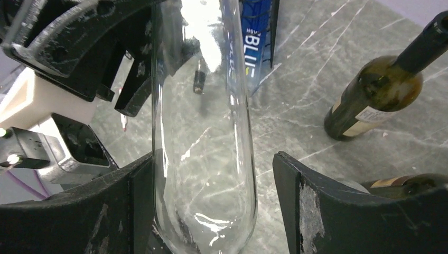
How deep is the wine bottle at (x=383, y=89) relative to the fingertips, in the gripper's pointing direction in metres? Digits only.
0.133
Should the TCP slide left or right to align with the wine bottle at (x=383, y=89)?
right
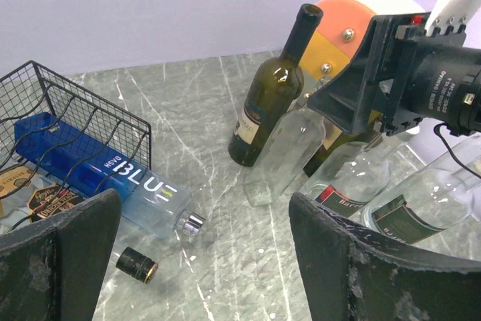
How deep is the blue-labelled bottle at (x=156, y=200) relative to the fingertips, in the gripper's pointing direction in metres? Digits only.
0.126
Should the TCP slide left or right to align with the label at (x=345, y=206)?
right
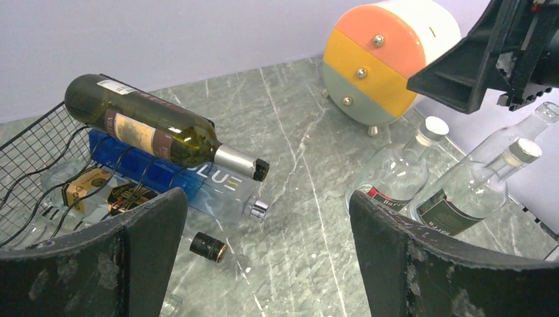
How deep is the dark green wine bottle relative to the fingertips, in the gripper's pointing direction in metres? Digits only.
0.185
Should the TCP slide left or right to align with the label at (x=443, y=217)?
right
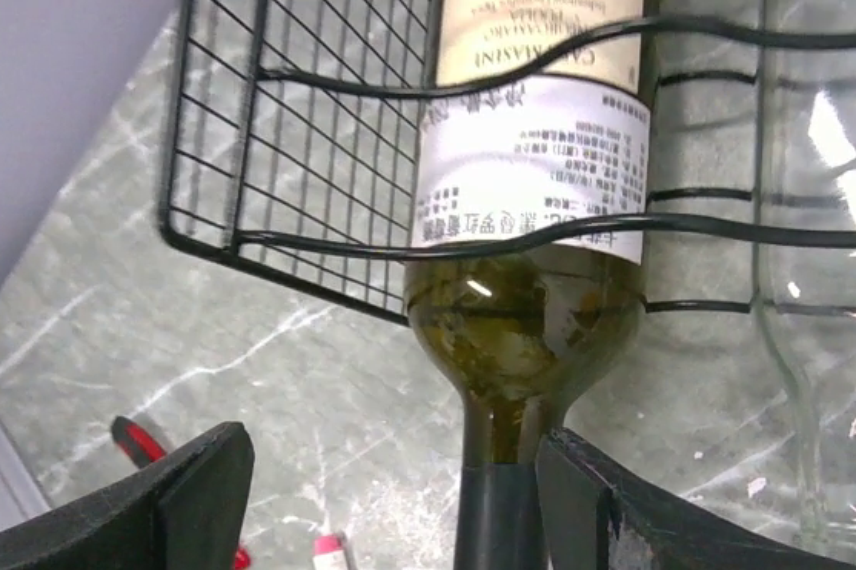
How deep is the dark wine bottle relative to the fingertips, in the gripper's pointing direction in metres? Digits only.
0.075
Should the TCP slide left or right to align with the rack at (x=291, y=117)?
left
